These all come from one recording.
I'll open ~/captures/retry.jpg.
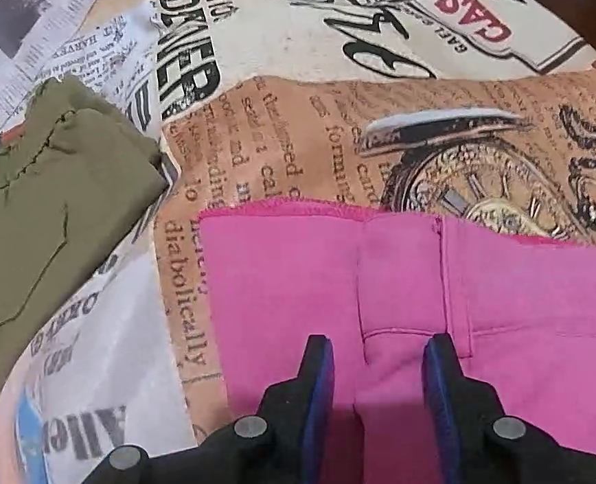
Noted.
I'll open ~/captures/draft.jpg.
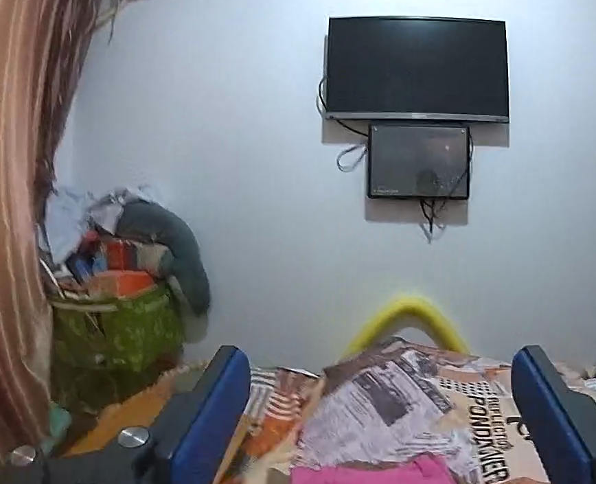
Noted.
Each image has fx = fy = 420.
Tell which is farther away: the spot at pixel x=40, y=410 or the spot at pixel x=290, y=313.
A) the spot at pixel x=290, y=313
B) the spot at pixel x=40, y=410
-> A
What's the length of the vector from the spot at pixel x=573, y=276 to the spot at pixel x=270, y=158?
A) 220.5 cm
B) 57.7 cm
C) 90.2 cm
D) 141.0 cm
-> D
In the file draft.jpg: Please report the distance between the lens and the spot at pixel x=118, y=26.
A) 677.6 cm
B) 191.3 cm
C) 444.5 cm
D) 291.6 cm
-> B
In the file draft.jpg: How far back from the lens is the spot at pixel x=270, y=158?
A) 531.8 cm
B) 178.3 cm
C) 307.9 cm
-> B
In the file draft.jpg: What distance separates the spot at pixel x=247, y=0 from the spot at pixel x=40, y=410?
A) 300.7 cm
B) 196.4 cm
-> B
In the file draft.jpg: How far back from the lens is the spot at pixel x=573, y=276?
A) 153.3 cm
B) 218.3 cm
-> A
